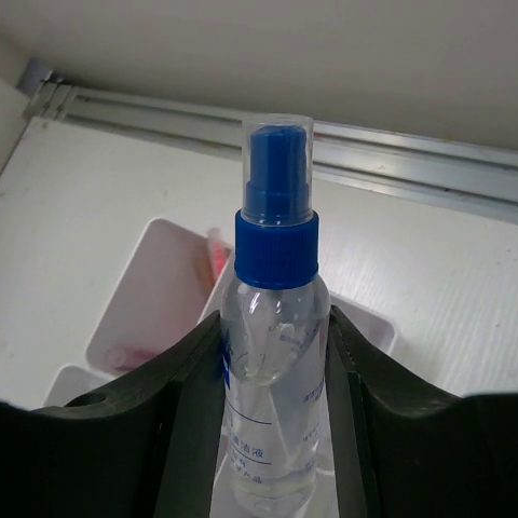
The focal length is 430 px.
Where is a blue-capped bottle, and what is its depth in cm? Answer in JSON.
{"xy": [276, 302], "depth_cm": 11.6}
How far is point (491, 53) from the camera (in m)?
0.273
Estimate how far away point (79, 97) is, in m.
0.562
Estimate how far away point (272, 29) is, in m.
0.333
